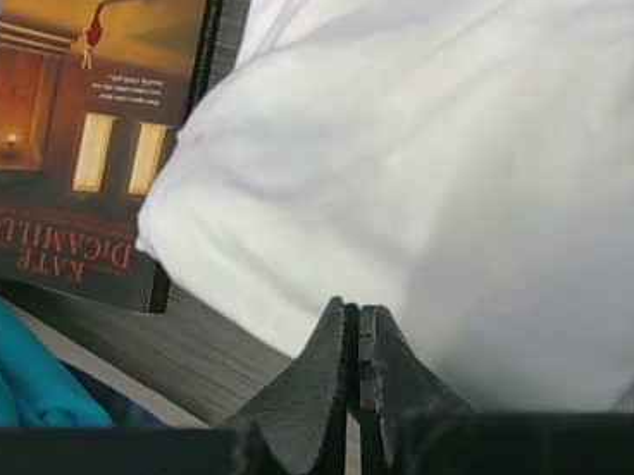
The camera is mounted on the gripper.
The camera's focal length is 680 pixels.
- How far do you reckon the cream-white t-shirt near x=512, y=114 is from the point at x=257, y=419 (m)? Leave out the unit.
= 0.192
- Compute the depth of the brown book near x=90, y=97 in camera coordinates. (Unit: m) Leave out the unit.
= 0.360
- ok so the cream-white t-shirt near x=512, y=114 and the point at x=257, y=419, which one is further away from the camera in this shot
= cream-white t-shirt near x=512, y=114
